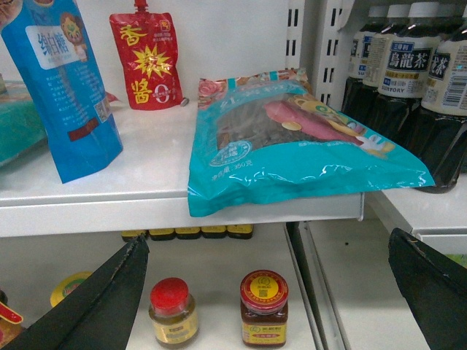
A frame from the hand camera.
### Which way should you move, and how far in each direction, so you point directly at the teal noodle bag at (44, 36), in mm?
left: 175 mm, up: 50 mm

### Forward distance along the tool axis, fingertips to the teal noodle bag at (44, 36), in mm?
about 207 mm

